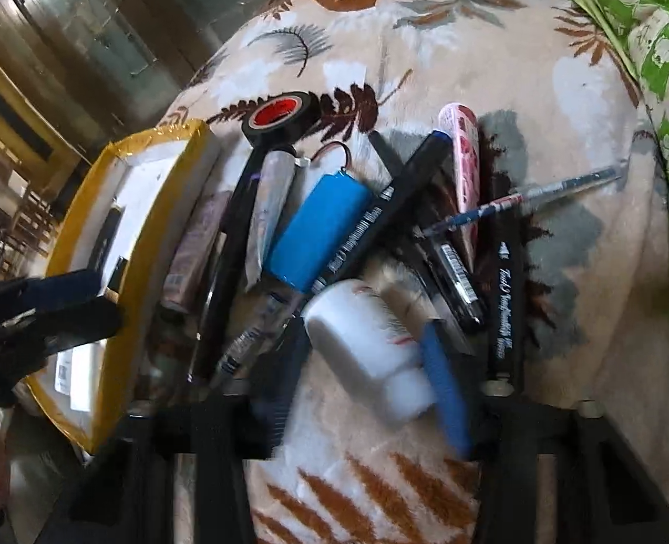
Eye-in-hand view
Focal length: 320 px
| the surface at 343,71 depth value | 24.0 centimeters |
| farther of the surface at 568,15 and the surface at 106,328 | The surface at 568,15 |
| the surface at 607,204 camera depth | 11.6 centimeters |
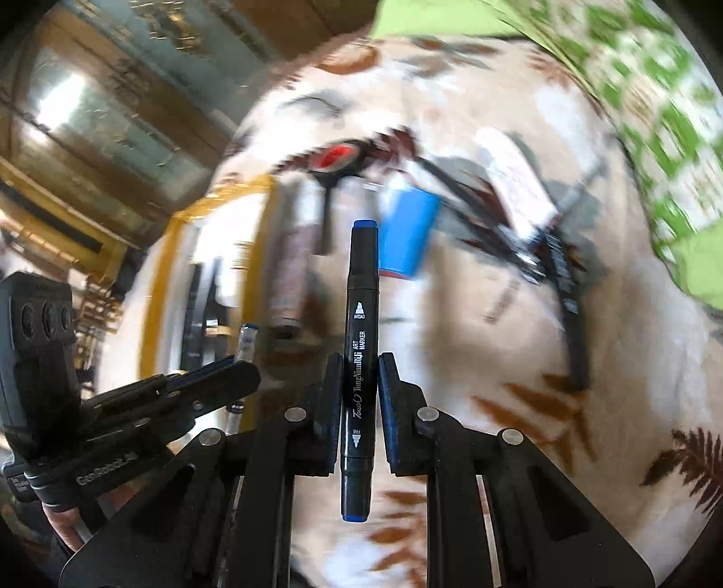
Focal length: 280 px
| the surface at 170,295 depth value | 31.5 centimeters |
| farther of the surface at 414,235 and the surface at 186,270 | The surface at 186,270 |
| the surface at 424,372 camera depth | 16.3 centimeters |
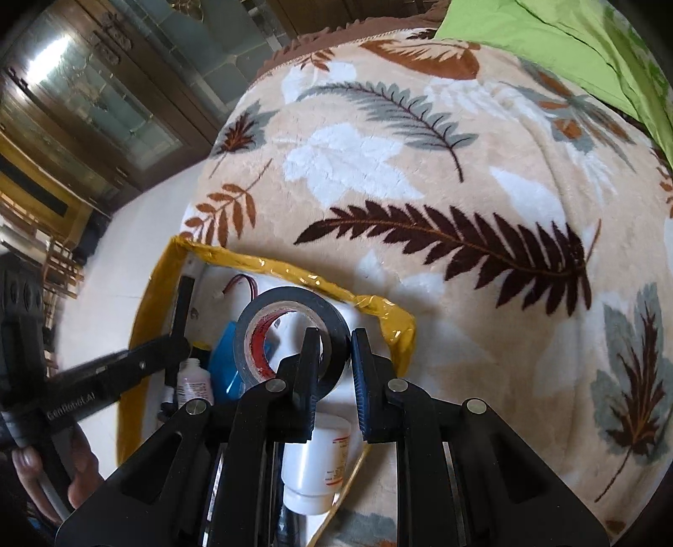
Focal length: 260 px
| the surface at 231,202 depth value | 23.6 centimeters |
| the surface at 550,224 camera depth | 12.7 centimeters |
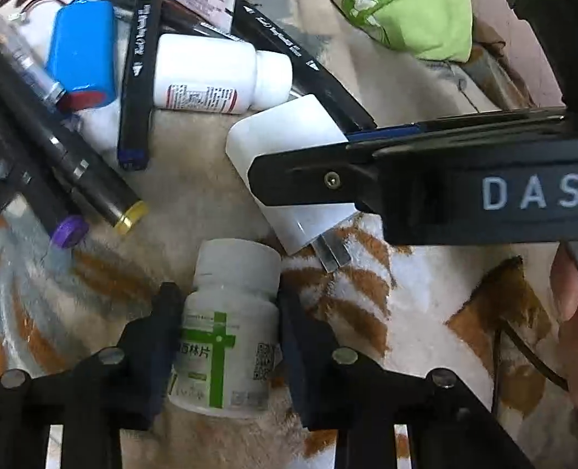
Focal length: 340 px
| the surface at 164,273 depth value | 12.2 centimeters |
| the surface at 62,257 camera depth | 10.8 centimeters |
